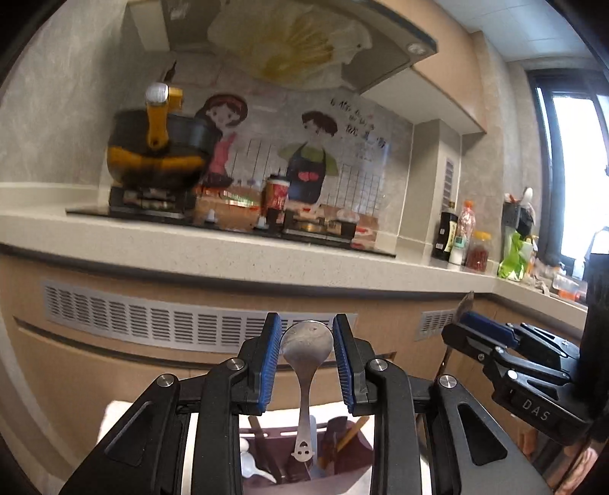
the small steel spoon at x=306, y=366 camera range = 12.1 cm
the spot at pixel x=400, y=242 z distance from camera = 111.3 cm
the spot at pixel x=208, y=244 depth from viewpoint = 27.7 cm
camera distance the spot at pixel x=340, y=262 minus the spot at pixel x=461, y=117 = -40.9 cm
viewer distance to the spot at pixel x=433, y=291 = 45.1 cm
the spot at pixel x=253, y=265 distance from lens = 30.5 cm
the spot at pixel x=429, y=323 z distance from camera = 51.2 cm
